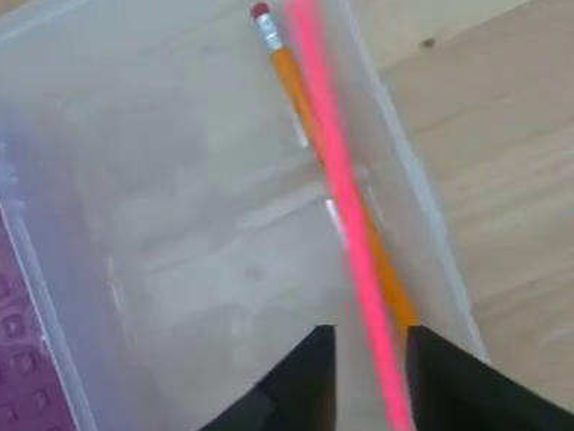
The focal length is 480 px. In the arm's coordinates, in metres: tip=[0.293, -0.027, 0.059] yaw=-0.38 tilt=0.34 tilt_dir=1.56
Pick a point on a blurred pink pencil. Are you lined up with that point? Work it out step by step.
Blurred pink pencil: at (348, 217)
Spot straight below the gripper: (382, 310)
Offset right in the picture ≈ -0.012 m
Offset up in the picture ≈ 0.035 m
Picture right, in the arm's axes = (cos(yaw), sin(yaw)) = (cos(-0.38), sin(-0.38)) = (0.929, -0.371)
Picture up, in the arm's axes = (-sin(yaw), cos(yaw)) = (0.371, 0.929)
Move = offset right × picture right + offset up × picture up = -0.012 × (0.929, -0.371) + 0.035 × (0.371, 0.929) = (0.002, 0.037) m
Goal = tip + move = (0.293, -0.027) + (0.002, 0.037) = (0.295, 0.010) m
Length of the move = √(0.002² + 0.037²) = 0.037 m
Lined up (within 0.02 m)? 0.037 ≥ 0.02, so no
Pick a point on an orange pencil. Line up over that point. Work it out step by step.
Orange pencil: at (285, 84)
Spot straight below the gripper: (382, 310)
Offset right in the picture ≈ -0.036 m
Offset up in the picture ≈ 0.086 m
Picture right, in the arm's axes = (cos(yaw), sin(yaw)) = (cos(-0.38), sin(-0.38)) = (0.929, -0.371)
Picture up, in the arm's axes = (-sin(yaw), cos(yaw)) = (0.371, 0.929)
Move = offset right × picture right + offset up × picture up = -0.036 × (0.929, -0.371) + 0.086 × (0.371, 0.929) = (-0.002, 0.093) m
Goal = tip + move = (0.293, -0.027) + (-0.002, 0.093) = (0.291, 0.066) m
Length of the move = √((-0.002)² + 0.093²) = 0.093 m
Lined up already (within 0.02 m)? 0.093 ≥ 0.02, so no
